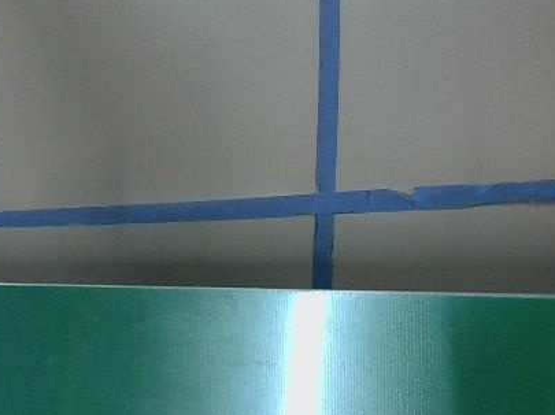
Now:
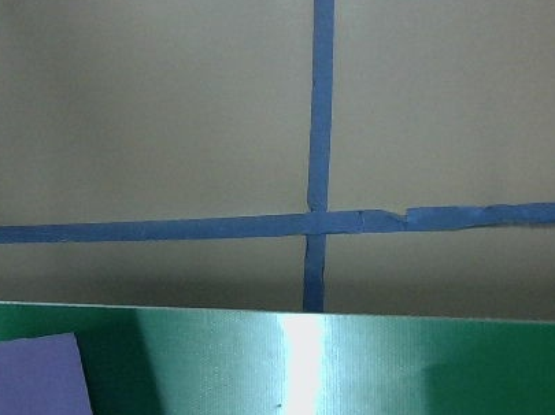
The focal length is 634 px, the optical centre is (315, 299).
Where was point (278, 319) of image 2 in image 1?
[292, 296]
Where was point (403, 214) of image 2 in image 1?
[411, 193]
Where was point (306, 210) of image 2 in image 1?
[314, 190]
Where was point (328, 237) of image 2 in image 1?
[337, 217]
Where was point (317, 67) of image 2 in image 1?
[323, 49]
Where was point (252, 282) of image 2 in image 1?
[262, 263]
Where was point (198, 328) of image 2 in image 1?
[212, 305]
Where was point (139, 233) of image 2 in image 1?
[149, 216]
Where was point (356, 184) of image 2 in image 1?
[364, 164]
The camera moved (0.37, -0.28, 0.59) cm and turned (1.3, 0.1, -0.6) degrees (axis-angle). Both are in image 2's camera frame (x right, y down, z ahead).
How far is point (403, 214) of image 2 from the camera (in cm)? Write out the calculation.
In image 1: (411, 193)
Lens distortion: small
Without the rotation = (411, 193) rotated by (-1.3, -0.1, 0.6) degrees = (411, 209)
Shift in x = 411 - 403 = 8 px, too small to triangulate
Estimated depth ≈ 26.5 cm
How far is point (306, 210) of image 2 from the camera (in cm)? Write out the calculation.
In image 1: (314, 190)
Lens distortion: small
Without the rotation = (314, 190) rotated by (-1.3, -0.1, 0.6) degrees = (314, 205)
Shift in x = 314 - 306 = 8 px, too small to triangulate
Estimated depth ≈ 28.6 cm
